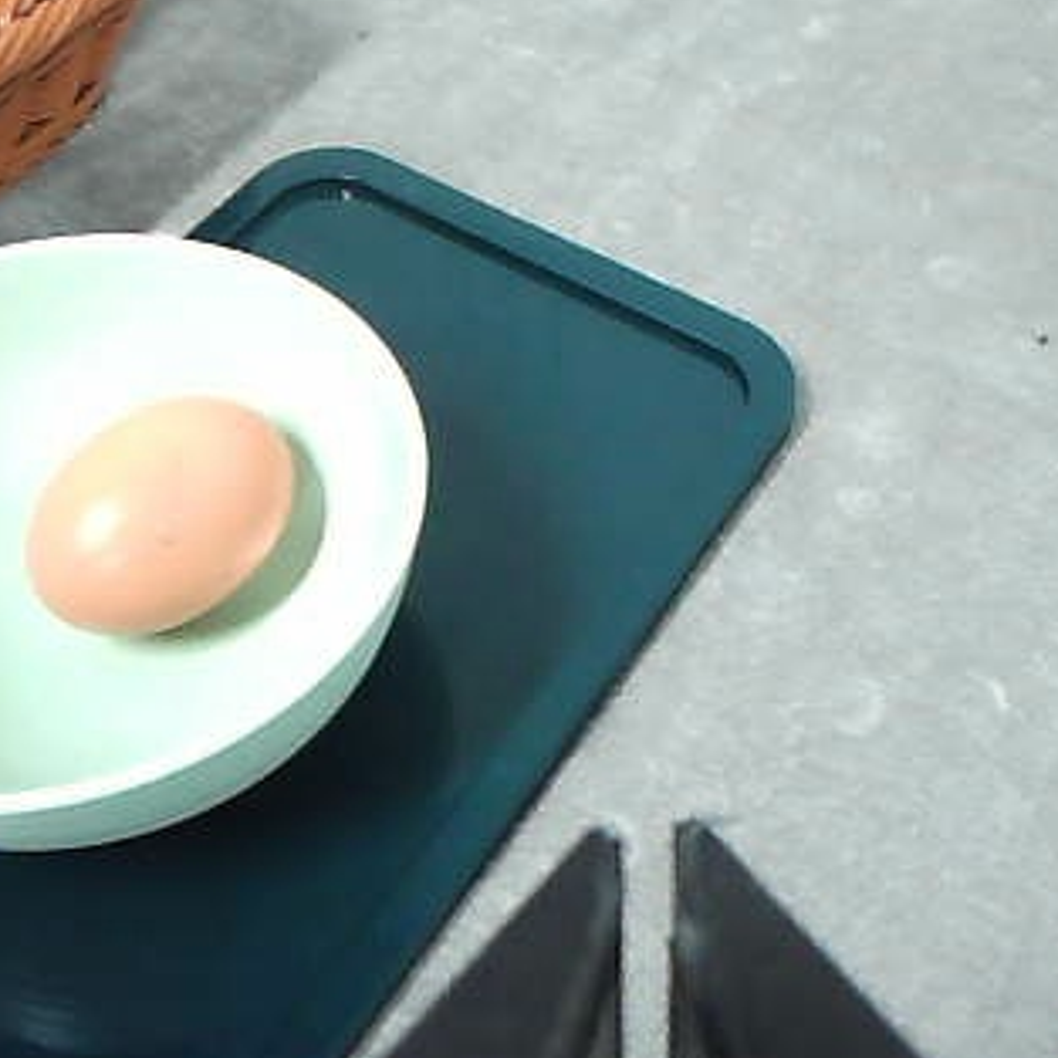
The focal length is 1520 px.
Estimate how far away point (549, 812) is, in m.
0.318
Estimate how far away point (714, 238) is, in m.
0.423
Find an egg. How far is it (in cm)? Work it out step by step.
Pixel: (157, 518)
Edges: (60, 618), (261, 417)
Apparent size = √((261 − 60)² + (618 − 417)²) = 284 px
Real size ≈ 5.7 cm
Depth = focal length × real size / apparent size = 1520 × 5.7 / 284 = 30.5 cm
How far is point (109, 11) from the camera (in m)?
0.403
